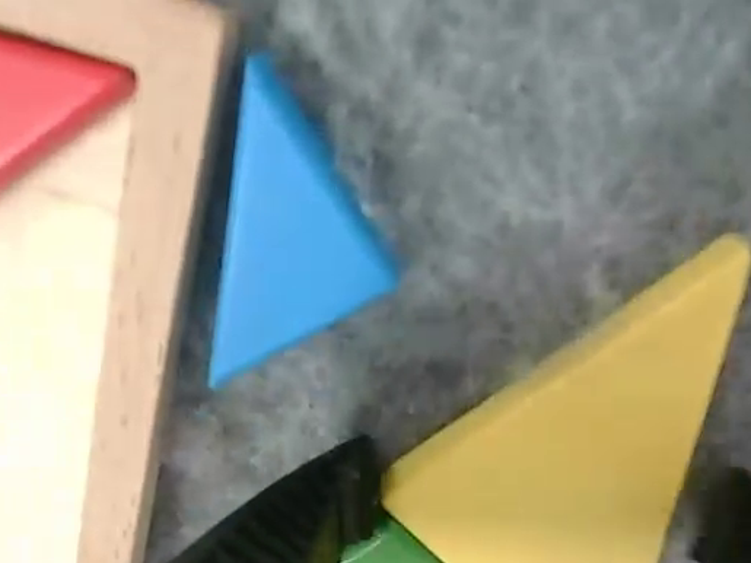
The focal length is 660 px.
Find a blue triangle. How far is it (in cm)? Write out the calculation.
Location: (280, 241)
Edge pixels: (228, 219), (376, 236)
Size in pixels = √((376 − 228)² + (236 − 219)²) = 149 px
Actual size ≈ 2.0 cm
Distance from the camera = focal length × actual size ÷ size in pixels = 660 × 2.0 ÷ 149 = 8.9 cm
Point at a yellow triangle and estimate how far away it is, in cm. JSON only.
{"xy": [579, 467], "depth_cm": 10.7}
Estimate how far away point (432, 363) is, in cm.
10.8
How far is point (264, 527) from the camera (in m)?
0.096
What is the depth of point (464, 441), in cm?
10.6
